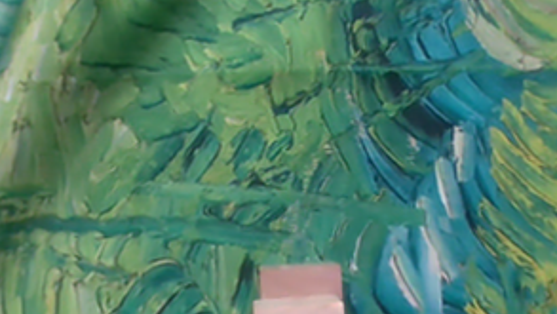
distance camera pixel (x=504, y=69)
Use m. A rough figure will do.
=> Approximately 0.35 m.
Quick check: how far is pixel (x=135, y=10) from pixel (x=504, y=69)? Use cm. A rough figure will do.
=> They're about 15 cm apart.
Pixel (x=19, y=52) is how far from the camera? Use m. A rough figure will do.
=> Roughly 0.32 m.
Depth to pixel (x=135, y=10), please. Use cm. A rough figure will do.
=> About 34 cm.
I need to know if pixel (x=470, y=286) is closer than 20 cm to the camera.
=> No
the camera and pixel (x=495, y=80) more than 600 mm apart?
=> No
